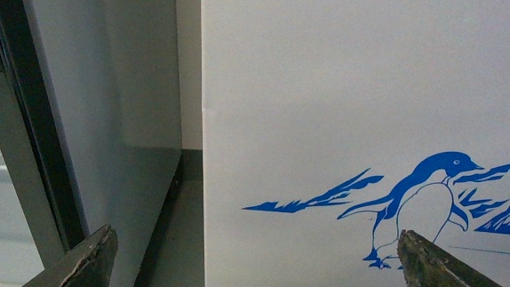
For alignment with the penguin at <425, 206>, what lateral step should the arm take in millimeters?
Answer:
right: 158
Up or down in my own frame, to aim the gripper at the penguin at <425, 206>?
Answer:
down
